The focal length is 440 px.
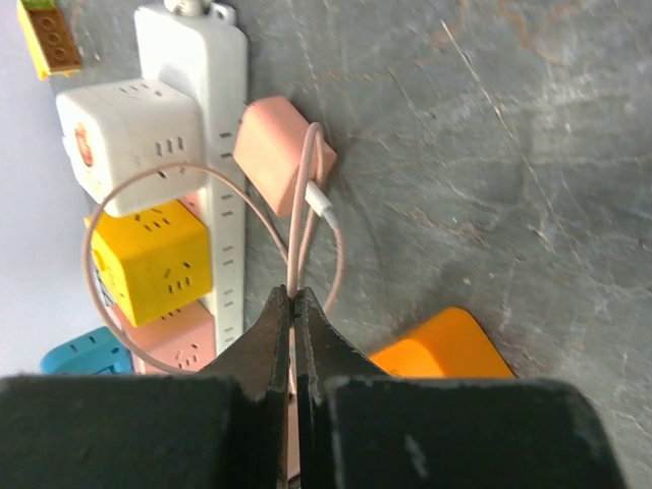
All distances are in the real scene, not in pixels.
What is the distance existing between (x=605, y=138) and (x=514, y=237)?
4.4cm

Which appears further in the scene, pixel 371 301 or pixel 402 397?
pixel 371 301

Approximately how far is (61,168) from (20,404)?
79.2cm

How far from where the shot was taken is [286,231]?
26.9 centimetres

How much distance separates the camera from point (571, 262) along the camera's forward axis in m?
0.150

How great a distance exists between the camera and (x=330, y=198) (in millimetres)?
228

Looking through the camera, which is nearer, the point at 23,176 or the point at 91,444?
the point at 91,444

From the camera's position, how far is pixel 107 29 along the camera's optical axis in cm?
36.7

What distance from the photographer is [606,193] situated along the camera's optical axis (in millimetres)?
135

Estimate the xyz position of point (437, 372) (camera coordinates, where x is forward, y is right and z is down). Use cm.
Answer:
(16.8, 4.2, 4.8)

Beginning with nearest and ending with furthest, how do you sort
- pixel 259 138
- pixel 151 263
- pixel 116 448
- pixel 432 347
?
pixel 116 448 < pixel 432 347 < pixel 259 138 < pixel 151 263

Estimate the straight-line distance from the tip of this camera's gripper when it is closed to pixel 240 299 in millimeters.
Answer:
202

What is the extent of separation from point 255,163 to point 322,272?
7.6cm

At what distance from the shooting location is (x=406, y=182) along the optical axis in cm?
18.8

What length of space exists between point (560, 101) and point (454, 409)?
0.130m

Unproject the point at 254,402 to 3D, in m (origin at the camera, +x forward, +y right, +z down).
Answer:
(0.043, -0.007, 0.016)

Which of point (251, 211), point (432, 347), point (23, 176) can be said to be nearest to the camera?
point (432, 347)

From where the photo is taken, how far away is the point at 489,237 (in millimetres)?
169

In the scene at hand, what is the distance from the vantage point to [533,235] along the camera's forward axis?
0.156 metres

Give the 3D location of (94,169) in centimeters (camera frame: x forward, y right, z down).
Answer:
(21.9, -12.0, -3.9)

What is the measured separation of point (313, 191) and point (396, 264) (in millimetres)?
52

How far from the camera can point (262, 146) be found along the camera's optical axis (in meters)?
0.210

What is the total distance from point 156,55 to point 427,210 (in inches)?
7.15

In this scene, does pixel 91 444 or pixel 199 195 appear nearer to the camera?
pixel 91 444

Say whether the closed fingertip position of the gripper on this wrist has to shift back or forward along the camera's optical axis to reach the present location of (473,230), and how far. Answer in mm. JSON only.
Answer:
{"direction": "forward", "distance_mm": 24}

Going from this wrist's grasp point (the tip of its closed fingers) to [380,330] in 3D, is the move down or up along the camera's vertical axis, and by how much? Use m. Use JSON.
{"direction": "down", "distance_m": 0.028}

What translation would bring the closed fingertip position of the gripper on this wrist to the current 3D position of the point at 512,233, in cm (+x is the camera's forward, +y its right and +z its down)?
(1.2, 7.8, -2.1)
